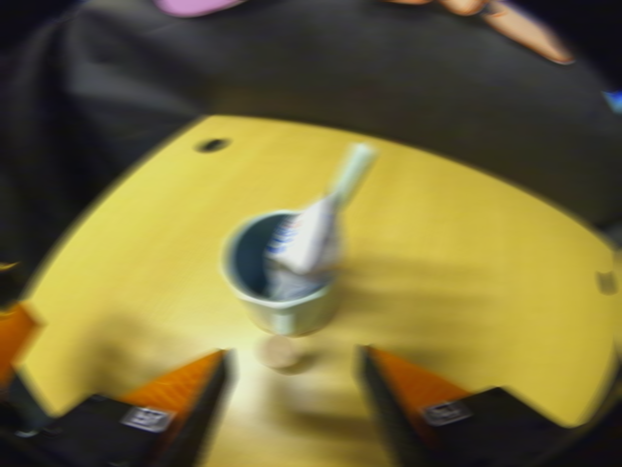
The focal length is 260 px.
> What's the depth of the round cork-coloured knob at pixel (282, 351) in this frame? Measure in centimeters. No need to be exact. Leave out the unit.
17
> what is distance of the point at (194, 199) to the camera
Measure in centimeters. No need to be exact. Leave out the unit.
41
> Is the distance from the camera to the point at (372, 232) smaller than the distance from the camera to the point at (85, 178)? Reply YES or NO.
YES
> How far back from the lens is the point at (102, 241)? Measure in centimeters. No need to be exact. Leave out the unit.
36
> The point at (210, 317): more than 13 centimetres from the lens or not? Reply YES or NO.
YES
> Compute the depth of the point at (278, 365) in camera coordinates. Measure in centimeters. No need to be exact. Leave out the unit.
16
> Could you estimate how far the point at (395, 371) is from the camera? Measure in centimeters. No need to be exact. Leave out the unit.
11
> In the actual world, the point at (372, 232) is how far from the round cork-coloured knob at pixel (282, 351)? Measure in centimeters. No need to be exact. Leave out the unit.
23
